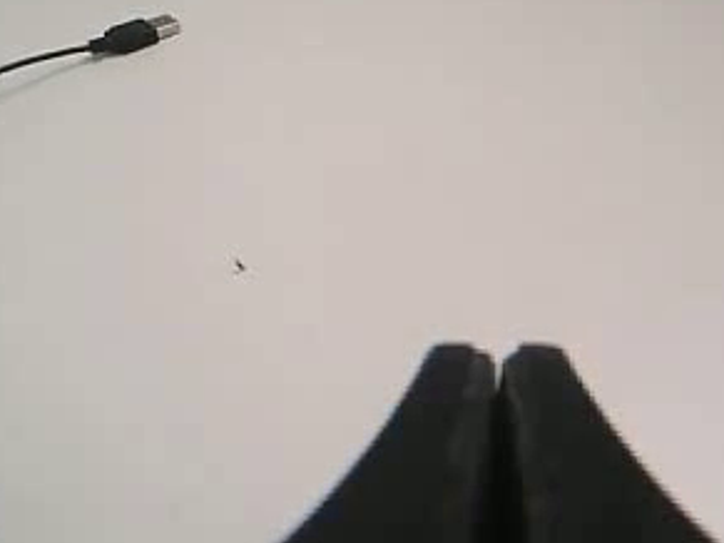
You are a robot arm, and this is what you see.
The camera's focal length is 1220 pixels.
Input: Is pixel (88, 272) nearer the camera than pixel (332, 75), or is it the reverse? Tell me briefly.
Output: Of pixel (88, 272) and pixel (332, 75), the one in front from the camera's view is pixel (88, 272).
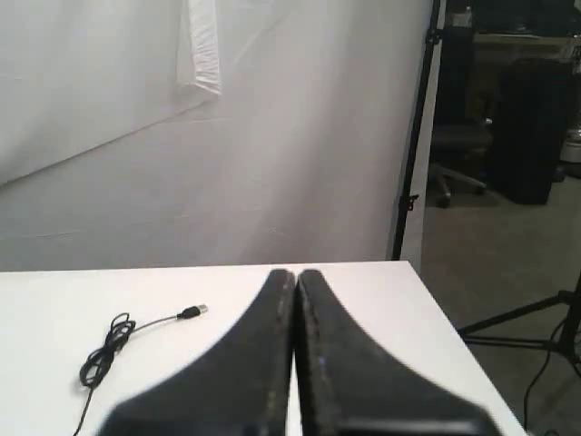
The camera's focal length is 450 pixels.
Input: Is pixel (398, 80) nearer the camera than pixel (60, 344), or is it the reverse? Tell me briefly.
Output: Of pixel (398, 80) and pixel (60, 344), the one in front from the camera's view is pixel (60, 344).
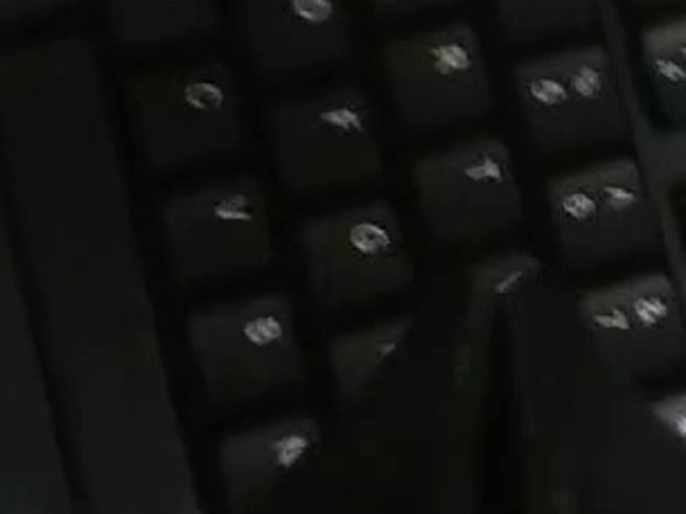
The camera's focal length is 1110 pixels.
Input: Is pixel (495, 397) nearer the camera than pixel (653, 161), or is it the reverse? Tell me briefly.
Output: Of pixel (495, 397) and pixel (653, 161), the one in front from the camera's view is pixel (495, 397).
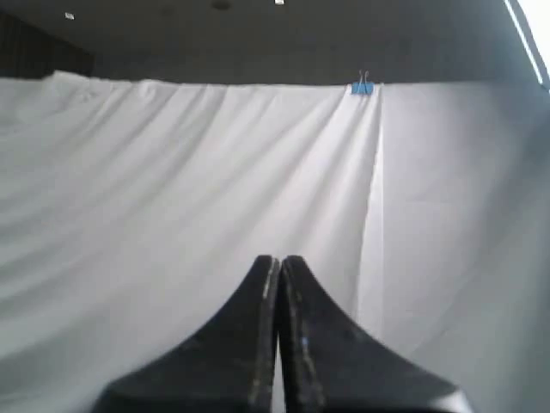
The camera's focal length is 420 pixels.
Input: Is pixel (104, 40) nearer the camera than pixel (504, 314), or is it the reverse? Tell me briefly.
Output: Of pixel (104, 40) and pixel (504, 314), the one in front from the camera's view is pixel (504, 314).
